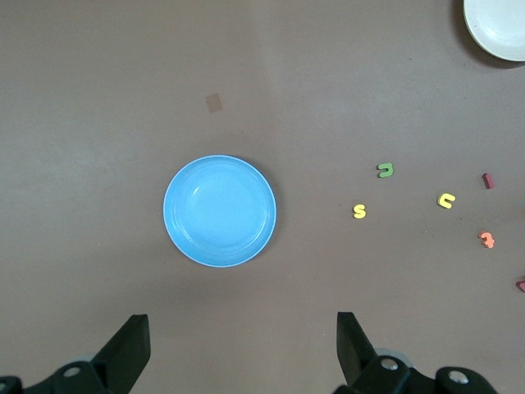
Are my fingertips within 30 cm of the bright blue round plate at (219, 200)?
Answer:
no
